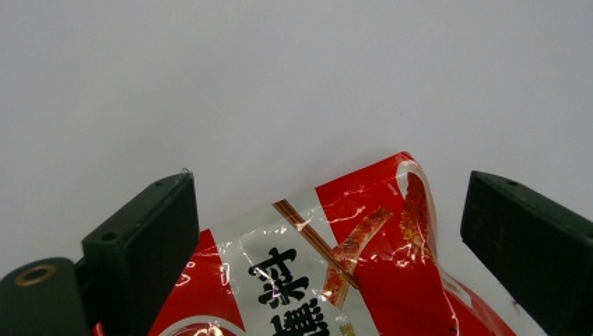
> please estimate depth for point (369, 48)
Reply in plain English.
Measured from the camera, point (369, 48) is 20.4cm away.
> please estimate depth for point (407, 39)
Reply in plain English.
Measured from the camera, point (407, 39) is 20.6cm away.
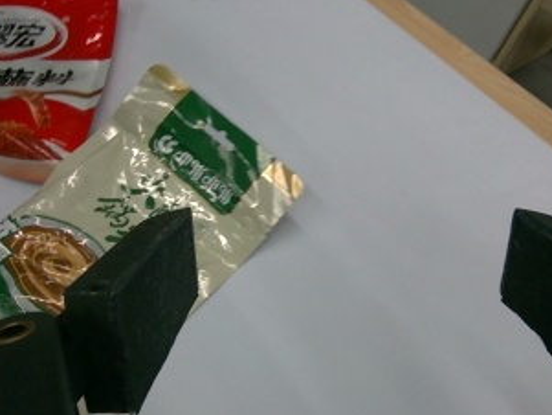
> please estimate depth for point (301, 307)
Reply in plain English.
Measured from the camera, point (301, 307) is 23.6cm away.
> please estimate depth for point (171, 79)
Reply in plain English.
Measured from the camera, point (171, 79) is 26.5cm away.
